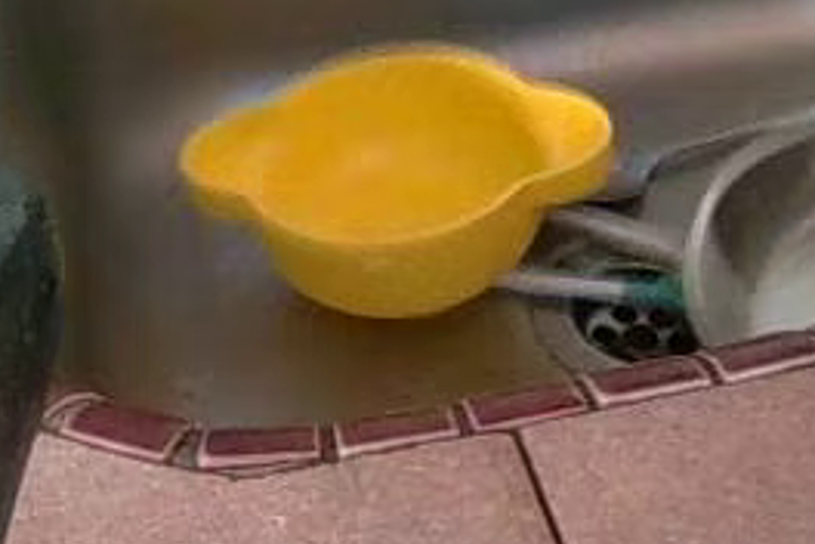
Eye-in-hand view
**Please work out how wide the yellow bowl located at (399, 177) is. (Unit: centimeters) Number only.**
11.7

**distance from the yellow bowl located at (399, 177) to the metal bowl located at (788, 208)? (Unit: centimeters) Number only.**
14.6

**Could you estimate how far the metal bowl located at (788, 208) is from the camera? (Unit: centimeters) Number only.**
45.9

